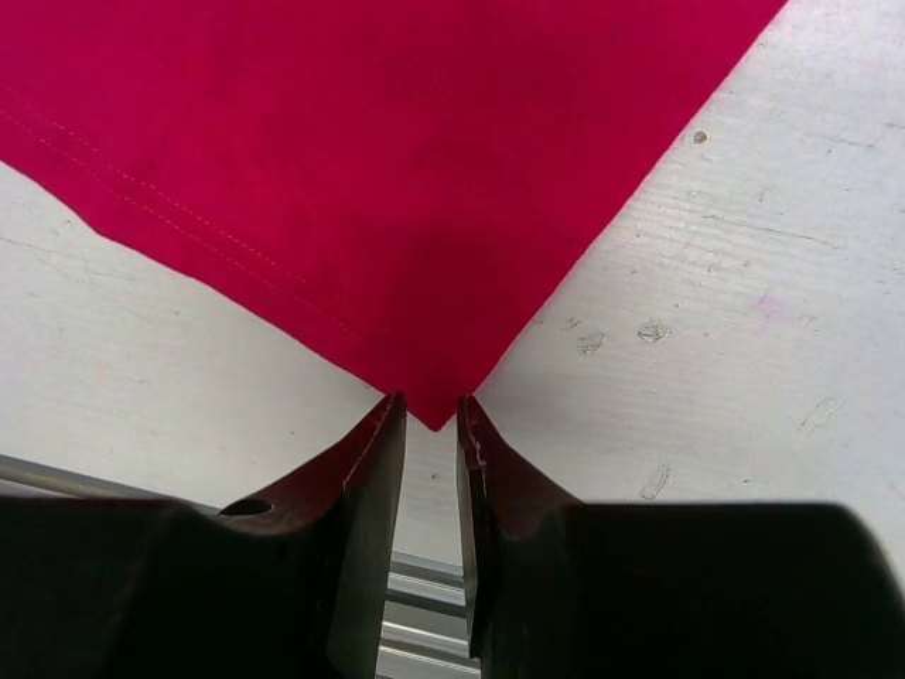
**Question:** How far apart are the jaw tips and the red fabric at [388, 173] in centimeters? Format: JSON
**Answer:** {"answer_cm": 6.1}

